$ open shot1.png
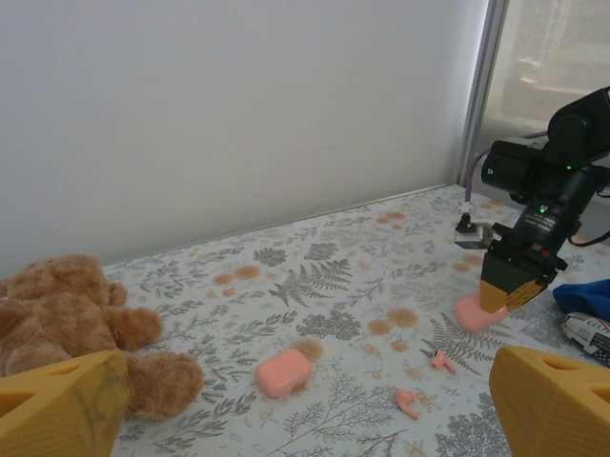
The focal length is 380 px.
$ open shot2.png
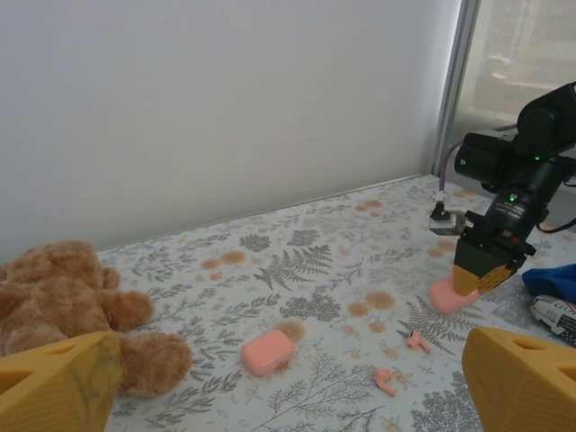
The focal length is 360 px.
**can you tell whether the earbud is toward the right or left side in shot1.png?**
Right.

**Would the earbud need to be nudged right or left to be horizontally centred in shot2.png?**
Left.

